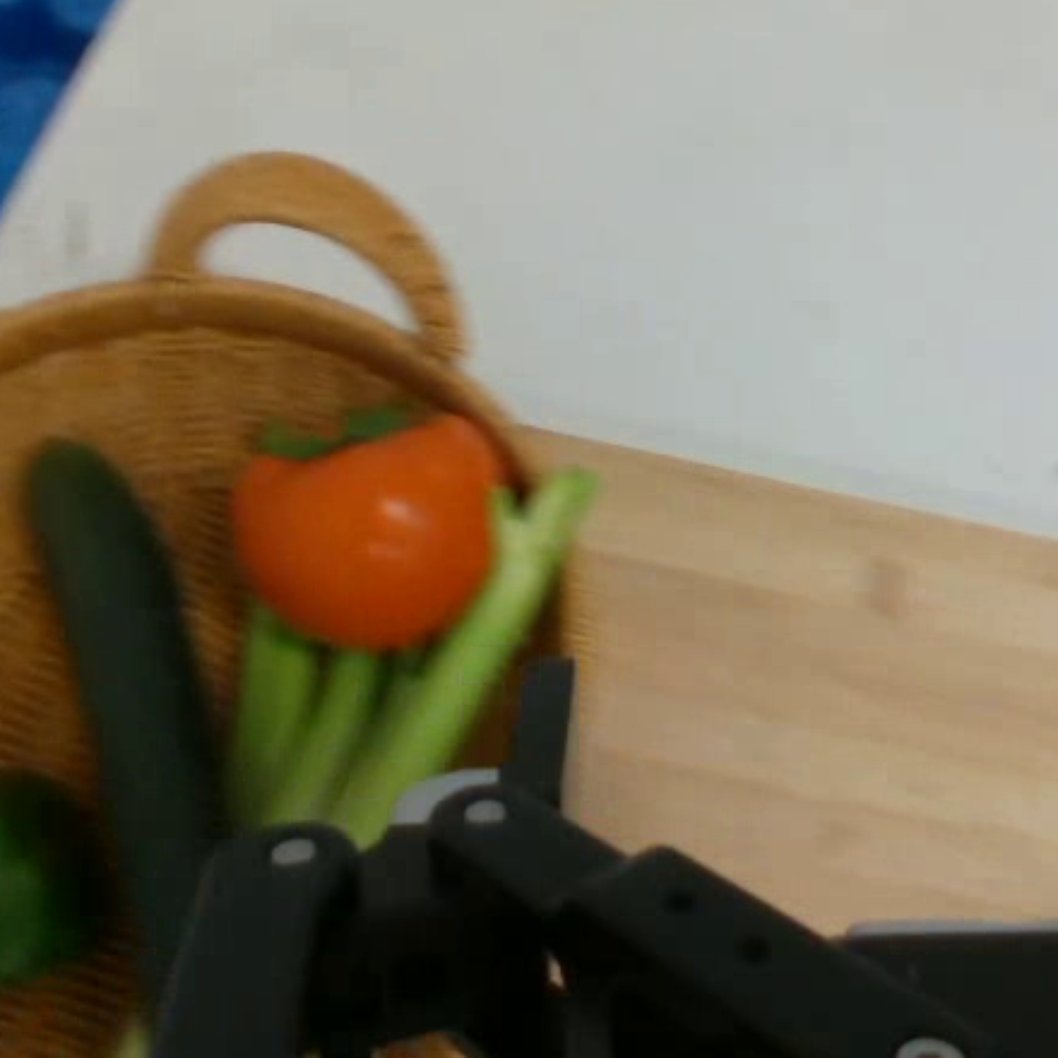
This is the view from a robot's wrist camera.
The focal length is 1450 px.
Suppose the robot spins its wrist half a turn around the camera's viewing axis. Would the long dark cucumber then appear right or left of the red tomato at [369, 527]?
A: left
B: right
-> B
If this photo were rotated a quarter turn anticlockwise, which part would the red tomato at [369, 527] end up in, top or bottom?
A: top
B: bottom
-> B
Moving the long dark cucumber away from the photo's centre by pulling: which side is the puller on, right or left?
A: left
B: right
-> A
